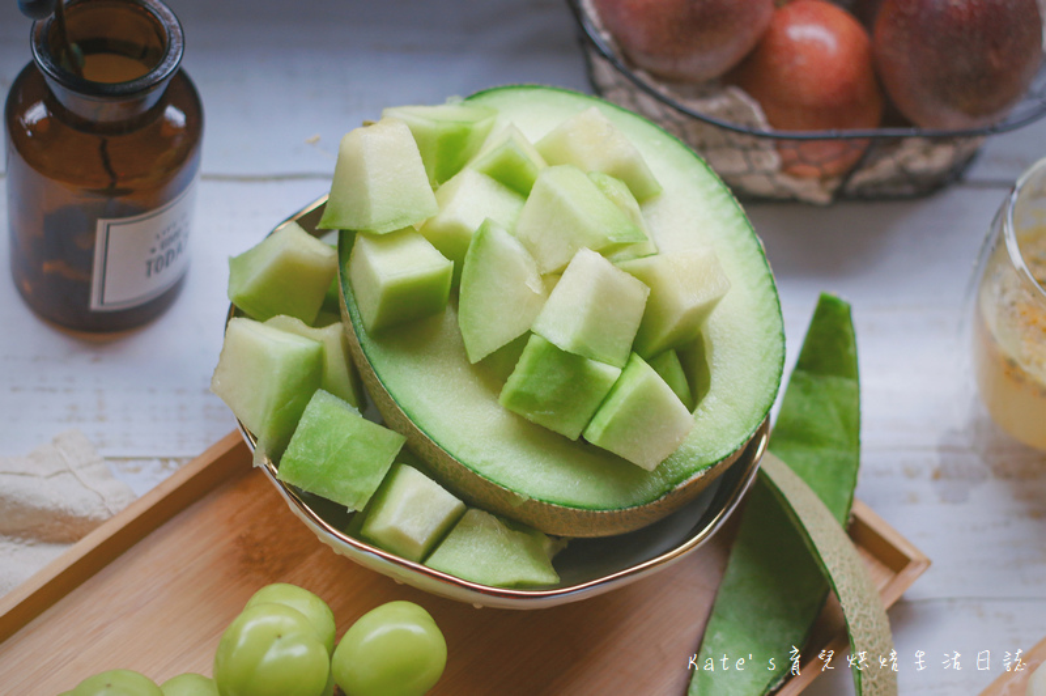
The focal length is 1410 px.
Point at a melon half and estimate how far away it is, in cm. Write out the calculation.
Location: (543, 455)
Edges: (441, 479), (751, 228)
Size in the image = √((751 − 441)² + (479 − 228)²) = 399 px
Physical size ≈ 10.4 cm
Distance = focal length × physical size / size in the image = 1410 × 10.4 / 399 = 36.8 cm
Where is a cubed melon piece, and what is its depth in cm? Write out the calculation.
Location: (497, 291)
Edges: (485, 356), (506, 230)
Size in the image = √((506 − 485)² + (356 − 230)²) = 128 px
Physical size ≈ 3.3 cm
Distance = focal length × physical size / size in the image = 1410 × 3.3 / 128 = 36.4 cm
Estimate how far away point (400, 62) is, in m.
0.55
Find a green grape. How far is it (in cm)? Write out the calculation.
Location: (302, 606)
Edges: (266, 585), (335, 629)
Size in the image = √((335 − 266)² + (629 − 585)²) = 82 px
Physical size ≈ 2.1 cm
Distance = focal length × physical size / size in the image = 1410 × 2.1 / 82 = 36.1 cm
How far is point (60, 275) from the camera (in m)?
0.44
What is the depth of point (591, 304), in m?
0.35
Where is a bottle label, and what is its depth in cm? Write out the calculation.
Location: (140, 255)
Edges: (90, 308), (194, 182)
Size in the image = √((194 − 90)² + (308 − 182)²) = 163 px
Physical size ≈ 5.0 cm
Distance = focal length × physical size / size in the image = 1410 × 5.0 / 163 = 43.3 cm
